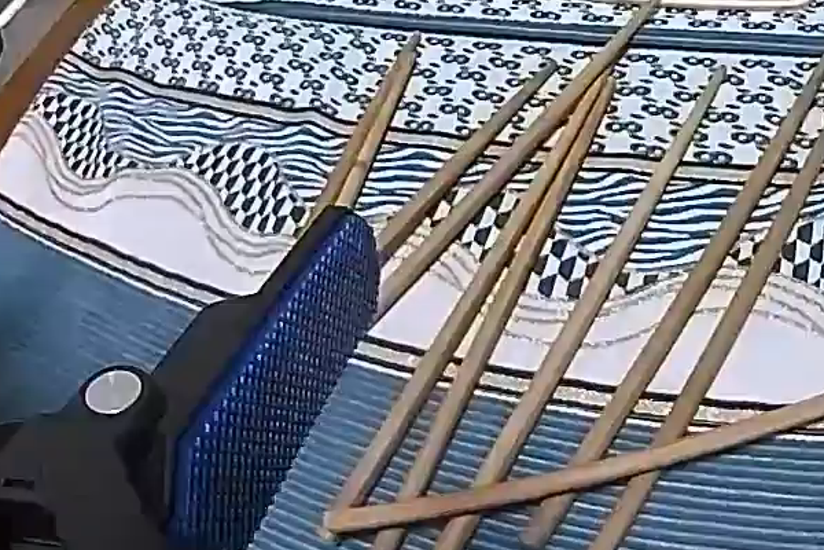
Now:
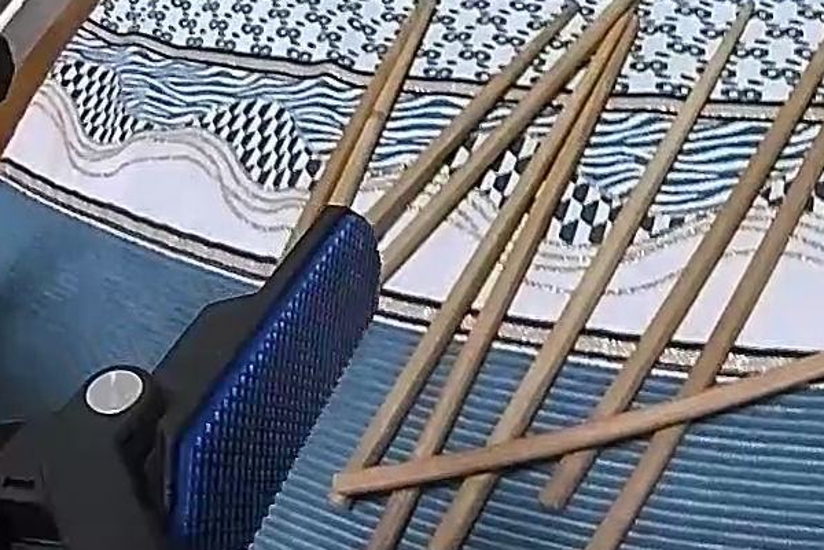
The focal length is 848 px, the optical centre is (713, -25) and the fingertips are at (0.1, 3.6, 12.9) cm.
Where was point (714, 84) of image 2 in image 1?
[687, 147]
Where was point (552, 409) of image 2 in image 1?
[533, 454]
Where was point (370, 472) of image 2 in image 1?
[357, 511]
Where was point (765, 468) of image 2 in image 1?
[736, 512]
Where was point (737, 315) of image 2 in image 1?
[708, 369]
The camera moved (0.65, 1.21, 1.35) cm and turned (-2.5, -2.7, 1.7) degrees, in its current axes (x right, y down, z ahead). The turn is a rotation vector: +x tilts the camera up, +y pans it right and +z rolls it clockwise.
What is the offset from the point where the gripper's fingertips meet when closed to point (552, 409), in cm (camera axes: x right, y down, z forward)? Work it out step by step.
Same point in image 1: (533, 454)
Lens distortion: too large to triangulate
Depth by eye ≈ 22.3 cm
Right of the camera ≈ -4.7 cm
Down from the camera ≈ 12.7 cm
From the fingertips = (right, down, depth) − fingertips = (-4.7, 12.7, 22.3) − (0.1, 3.6, 12.9) = (-4.8, 9.1, 9.4) cm
Between the fingers? no
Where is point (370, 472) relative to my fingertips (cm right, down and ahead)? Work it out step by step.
Same point in image 1: (357, 511)
Lens distortion: too large to triangulate
Depth by eye ≈ 20.1 cm
Right of the camera ≈ -10.0 cm
Down from the camera ≈ 14.4 cm
From the fingertips = (right, down, depth) − fingertips = (-10.0, 14.4, 20.1) − (0.1, 3.6, 12.9) = (-10.1, 10.8, 7.2) cm
Between the fingers? no
